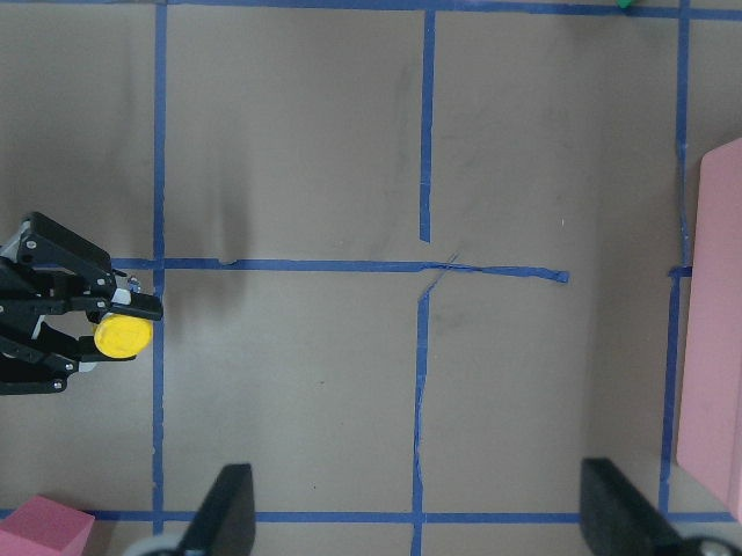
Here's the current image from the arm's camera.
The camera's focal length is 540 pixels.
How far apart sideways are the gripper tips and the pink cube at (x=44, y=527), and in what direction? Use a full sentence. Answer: The sideways correction needed to align the end effector with the pink cube at (x=44, y=527) is 29.7 centimeters left.
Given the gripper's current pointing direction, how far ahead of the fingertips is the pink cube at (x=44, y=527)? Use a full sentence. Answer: The forward distance from the fingertips along the approach axis to the pink cube at (x=44, y=527) is 27.7 centimeters.
